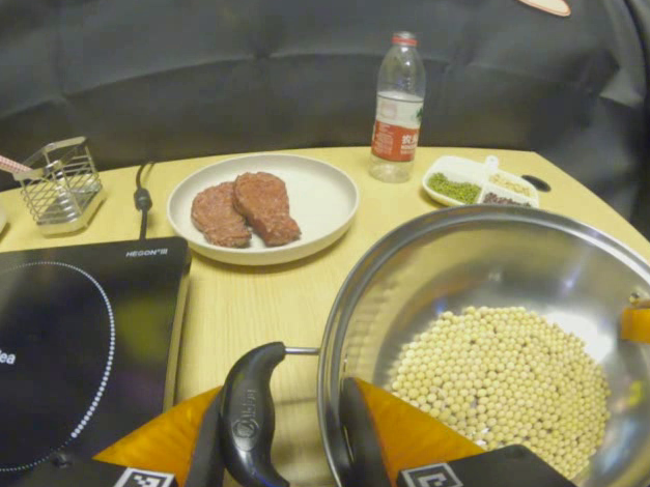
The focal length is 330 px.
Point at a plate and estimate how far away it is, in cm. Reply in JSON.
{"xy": [320, 189], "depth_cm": 40.5}
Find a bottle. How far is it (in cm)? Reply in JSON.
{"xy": [399, 90], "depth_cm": 34.6}
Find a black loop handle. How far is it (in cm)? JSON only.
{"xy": [247, 422], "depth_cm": 10.9}
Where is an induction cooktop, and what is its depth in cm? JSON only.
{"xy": [39, 365], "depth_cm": 15.6}
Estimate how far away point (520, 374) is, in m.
0.178
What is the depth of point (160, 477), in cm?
6.6
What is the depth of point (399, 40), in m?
0.315
